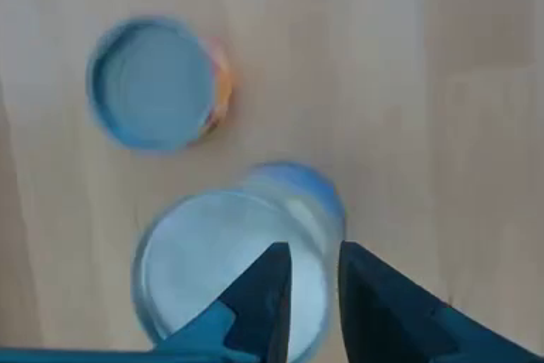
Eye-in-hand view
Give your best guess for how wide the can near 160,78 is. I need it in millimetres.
The can near 160,78 measures 70 millimetres across.

